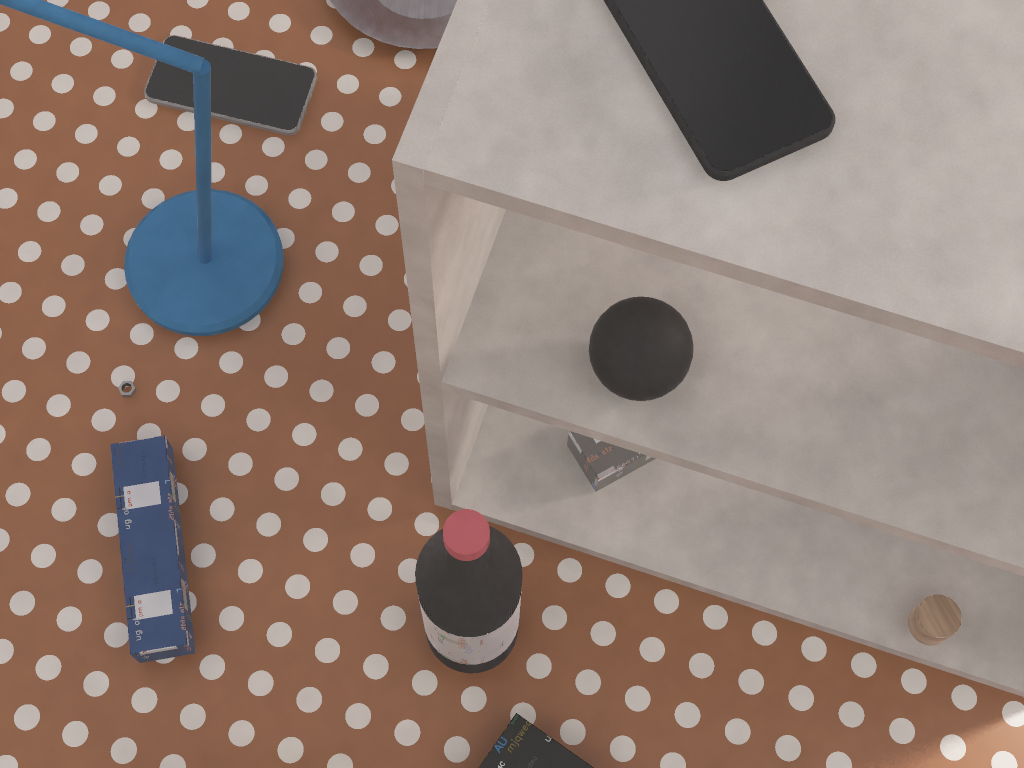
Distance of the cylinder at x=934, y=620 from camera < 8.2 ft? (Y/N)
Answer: Y.
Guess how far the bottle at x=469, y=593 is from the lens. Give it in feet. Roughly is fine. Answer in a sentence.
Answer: I'd estimate 3 ft.
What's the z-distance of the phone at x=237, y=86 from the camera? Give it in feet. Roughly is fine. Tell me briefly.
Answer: About 5 ft.
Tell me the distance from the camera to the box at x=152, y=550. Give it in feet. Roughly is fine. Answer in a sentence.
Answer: The camera is 4 ft from the box at x=152, y=550.
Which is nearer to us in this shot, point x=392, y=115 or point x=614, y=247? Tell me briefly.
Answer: Should be point x=614, y=247.
